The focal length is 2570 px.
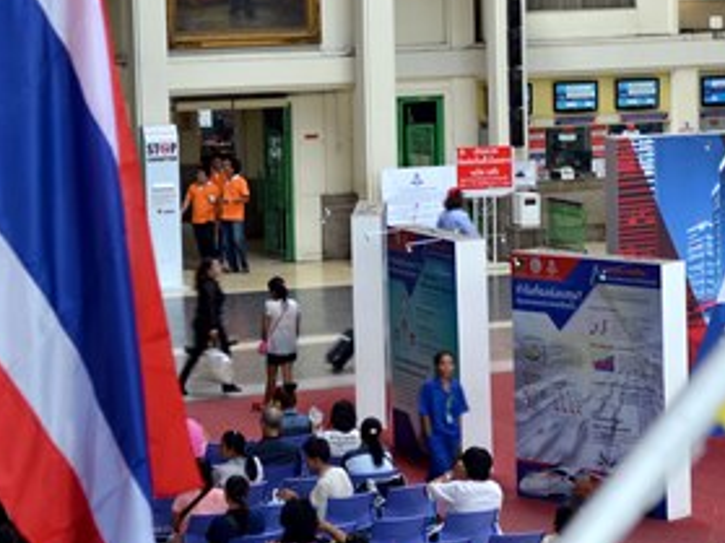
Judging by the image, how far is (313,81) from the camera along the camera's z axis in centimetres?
3367

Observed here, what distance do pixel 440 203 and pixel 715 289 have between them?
9222mm

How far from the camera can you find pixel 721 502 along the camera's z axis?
19.3m

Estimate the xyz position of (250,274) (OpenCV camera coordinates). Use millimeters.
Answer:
(-1429, 32, 32972)

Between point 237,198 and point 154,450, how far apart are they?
77.5 ft

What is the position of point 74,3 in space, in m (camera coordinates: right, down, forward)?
(-0.94, -0.87, 8.39)

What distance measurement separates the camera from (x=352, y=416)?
17.9 meters

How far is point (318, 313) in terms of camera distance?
29433 millimetres

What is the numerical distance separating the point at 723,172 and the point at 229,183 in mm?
11151

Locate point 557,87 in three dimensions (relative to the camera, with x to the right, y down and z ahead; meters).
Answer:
(2.65, -2.51, 34.80)

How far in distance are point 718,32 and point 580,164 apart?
2879 mm

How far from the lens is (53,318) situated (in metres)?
8.14

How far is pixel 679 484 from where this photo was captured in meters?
18.7

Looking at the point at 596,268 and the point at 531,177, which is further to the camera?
the point at 531,177

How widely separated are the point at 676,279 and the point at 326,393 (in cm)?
592

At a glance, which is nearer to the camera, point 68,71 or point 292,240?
point 68,71

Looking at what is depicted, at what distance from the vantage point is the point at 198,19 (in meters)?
33.4

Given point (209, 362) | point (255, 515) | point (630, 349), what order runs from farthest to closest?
point (209, 362) > point (630, 349) > point (255, 515)

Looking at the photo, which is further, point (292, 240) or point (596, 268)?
point (292, 240)

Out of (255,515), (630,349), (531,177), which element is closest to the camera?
(255,515)

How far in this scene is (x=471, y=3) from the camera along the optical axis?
35.0m

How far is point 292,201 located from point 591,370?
608 inches

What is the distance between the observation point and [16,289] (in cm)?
812
